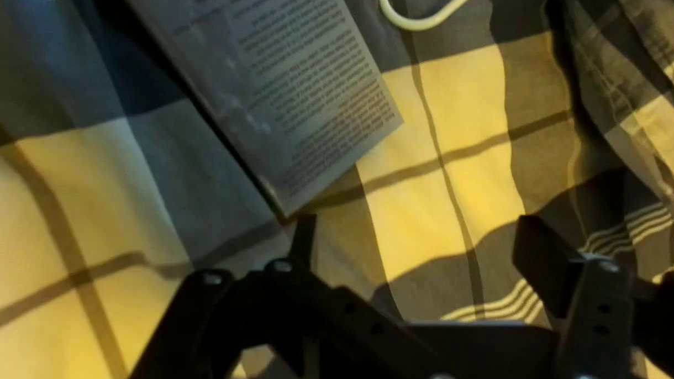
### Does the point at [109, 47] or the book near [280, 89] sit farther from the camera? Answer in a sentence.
Ranking the point at [109, 47] and the book near [280, 89] by depth, the farther comes out as the book near [280, 89].

